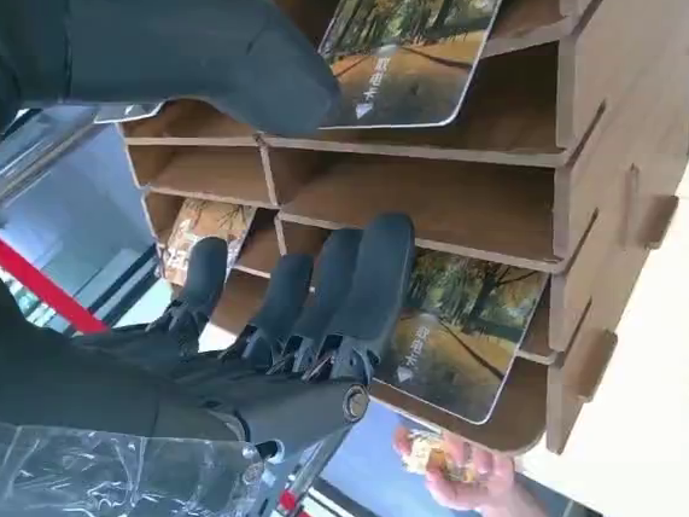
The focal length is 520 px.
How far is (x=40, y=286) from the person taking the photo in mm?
1134

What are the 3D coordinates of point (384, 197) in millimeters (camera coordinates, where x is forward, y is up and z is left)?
(166, 19, -12)

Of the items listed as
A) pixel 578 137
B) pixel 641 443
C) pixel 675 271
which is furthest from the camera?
pixel 641 443

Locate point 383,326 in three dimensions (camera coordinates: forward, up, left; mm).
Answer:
(139, -18, -10)

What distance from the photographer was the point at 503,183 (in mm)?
150

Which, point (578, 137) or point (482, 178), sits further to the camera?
point (482, 178)

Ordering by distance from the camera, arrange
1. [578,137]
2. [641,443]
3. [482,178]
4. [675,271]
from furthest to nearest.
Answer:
1. [641,443]
2. [675,271]
3. [482,178]
4. [578,137]

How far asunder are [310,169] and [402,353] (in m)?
0.075

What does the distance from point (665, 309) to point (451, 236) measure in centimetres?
18.9

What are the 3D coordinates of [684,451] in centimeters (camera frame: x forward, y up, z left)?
(35.8, -13.1, -23.1)

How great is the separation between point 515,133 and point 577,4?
0.095 feet

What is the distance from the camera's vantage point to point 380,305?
141 mm

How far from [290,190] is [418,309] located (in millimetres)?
63

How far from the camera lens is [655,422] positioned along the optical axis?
1.154 feet

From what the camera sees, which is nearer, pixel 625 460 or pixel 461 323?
pixel 461 323

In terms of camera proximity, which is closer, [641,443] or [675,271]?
[675,271]

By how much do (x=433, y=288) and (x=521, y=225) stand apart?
0.111ft

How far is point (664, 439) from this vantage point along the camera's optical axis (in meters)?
0.360

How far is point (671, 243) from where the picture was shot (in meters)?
0.239

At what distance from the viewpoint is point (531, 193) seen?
0.143 metres

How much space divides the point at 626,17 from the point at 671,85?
5.6 cm

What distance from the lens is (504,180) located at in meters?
0.151

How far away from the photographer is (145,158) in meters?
0.235
